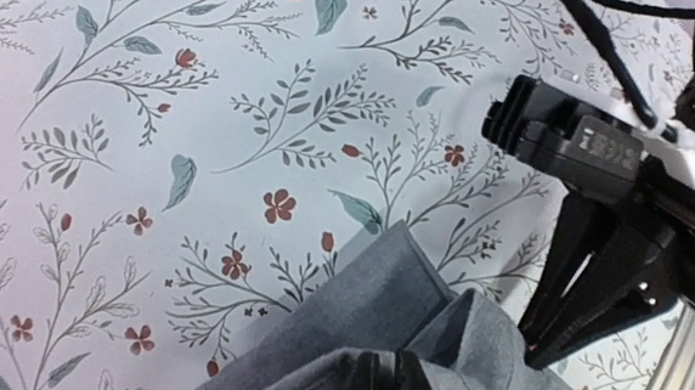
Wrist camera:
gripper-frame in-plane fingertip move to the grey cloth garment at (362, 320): left: 11 millimetres, down: 64 millimetres
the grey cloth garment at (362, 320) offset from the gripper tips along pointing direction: 73 millimetres
